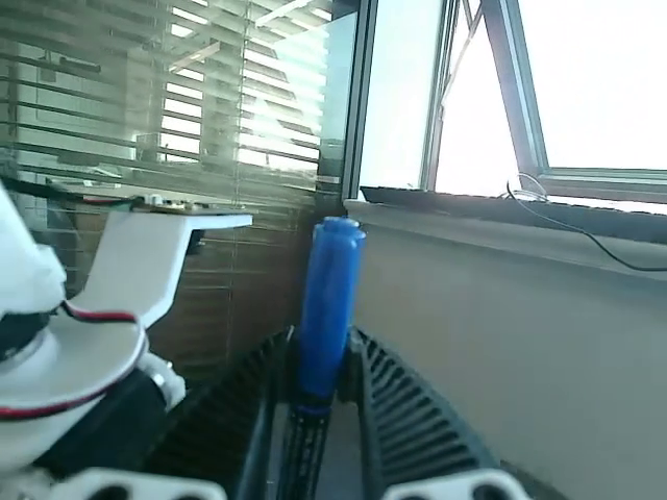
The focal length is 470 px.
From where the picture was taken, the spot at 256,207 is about 0.75 metres away.
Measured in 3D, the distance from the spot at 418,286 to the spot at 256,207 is 0.29 metres.
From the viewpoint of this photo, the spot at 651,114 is 0.80 metres away.
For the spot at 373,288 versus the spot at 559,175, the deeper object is the spot at 559,175.
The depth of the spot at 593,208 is 0.44 metres.
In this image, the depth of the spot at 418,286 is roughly 0.66 metres.
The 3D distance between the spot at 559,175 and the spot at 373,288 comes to 0.51 metres.
